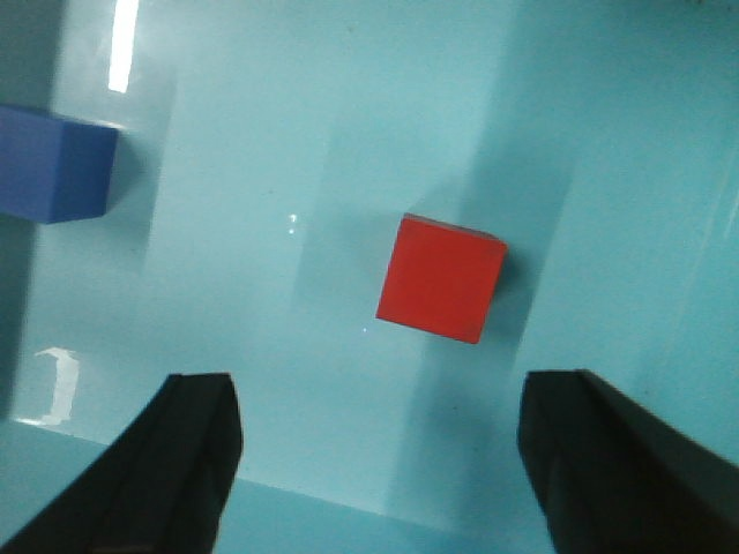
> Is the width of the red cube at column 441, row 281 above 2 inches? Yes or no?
no
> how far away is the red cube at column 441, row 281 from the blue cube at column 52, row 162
5.4 inches
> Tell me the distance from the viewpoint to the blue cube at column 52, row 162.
7.7 inches
